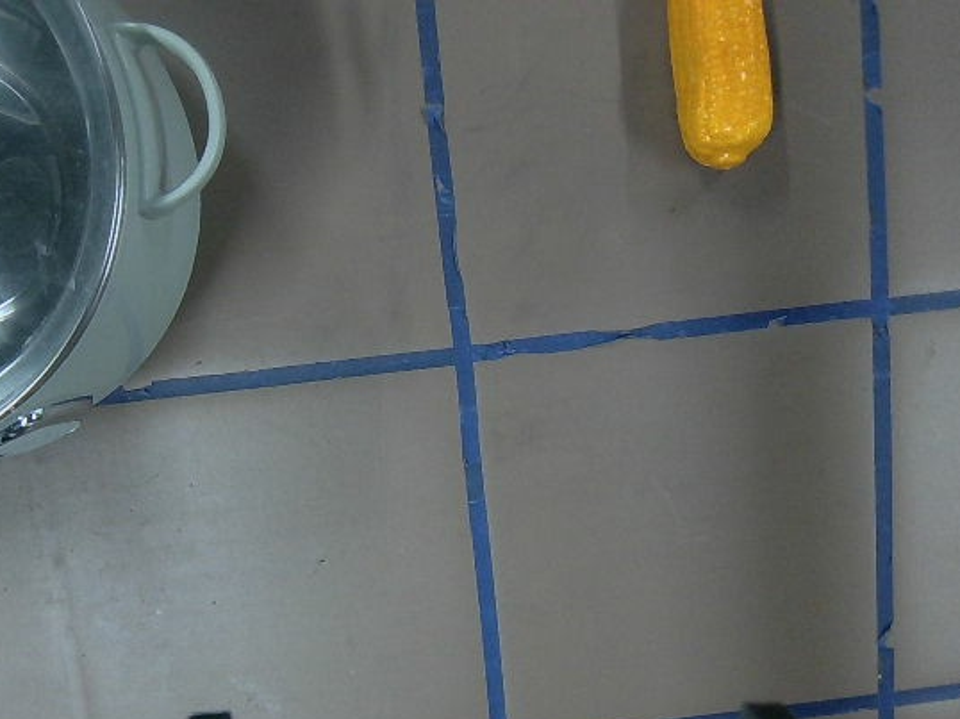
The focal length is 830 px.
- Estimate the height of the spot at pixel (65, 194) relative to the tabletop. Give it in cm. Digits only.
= 4.9
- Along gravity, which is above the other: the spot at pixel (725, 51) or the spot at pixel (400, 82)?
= spot at pixel (725, 51)
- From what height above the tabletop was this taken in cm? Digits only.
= 46.0
